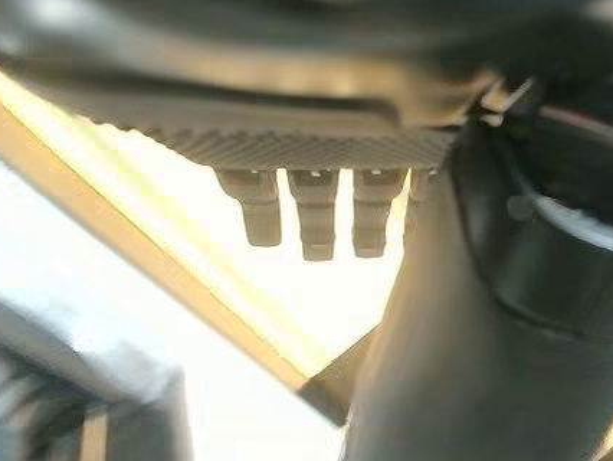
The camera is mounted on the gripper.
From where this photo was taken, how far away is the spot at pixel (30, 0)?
It's roughly 5.3 centimetres from the lens.
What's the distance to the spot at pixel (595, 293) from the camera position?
4.3 centimetres.
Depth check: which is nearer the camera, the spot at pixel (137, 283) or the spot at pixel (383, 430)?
It looks like the spot at pixel (383, 430) is nearer.
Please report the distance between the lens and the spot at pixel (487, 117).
5.6 centimetres from the camera.
